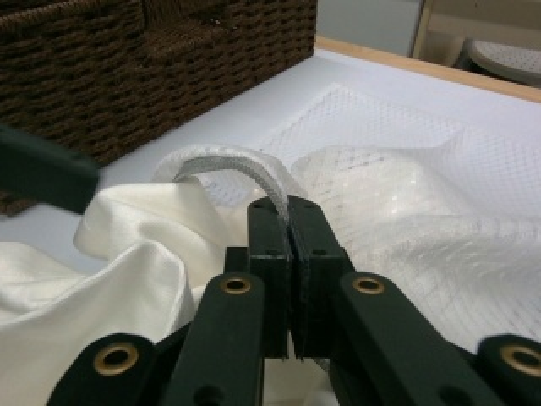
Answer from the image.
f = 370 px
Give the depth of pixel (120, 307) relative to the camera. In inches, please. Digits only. 3.8
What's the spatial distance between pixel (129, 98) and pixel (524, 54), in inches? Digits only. 70.9
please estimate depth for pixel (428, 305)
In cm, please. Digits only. 18.4
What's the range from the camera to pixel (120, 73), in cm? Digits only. 26.6
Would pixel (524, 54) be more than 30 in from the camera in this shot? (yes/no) Yes.
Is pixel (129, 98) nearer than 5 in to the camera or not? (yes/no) No.
